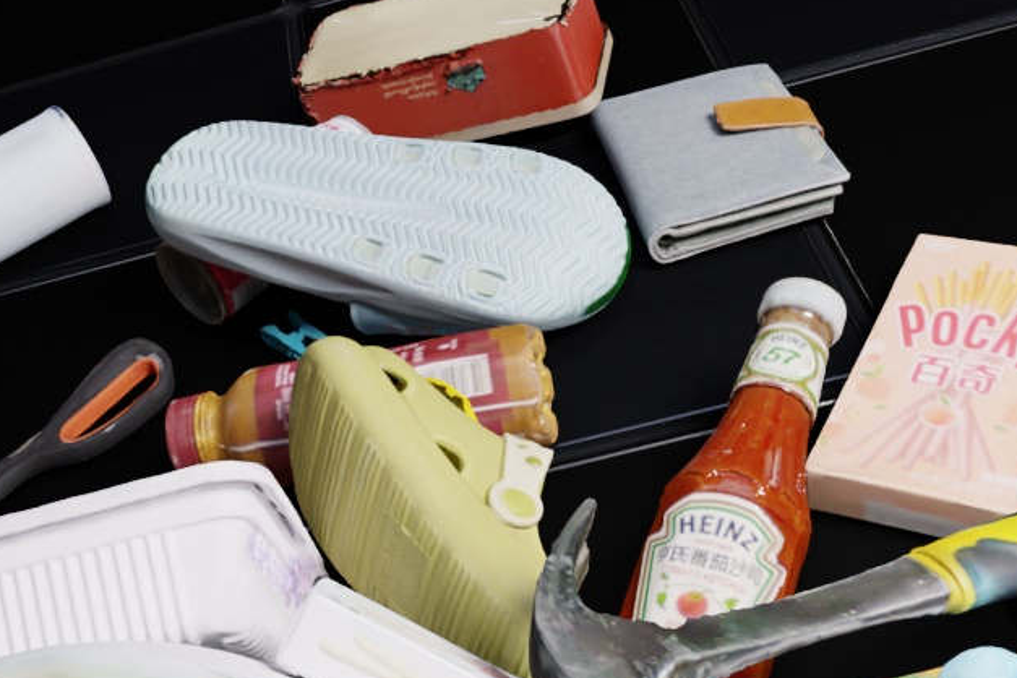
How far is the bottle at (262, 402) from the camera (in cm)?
67.9
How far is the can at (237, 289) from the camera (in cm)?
81.7
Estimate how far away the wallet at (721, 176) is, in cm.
77.5
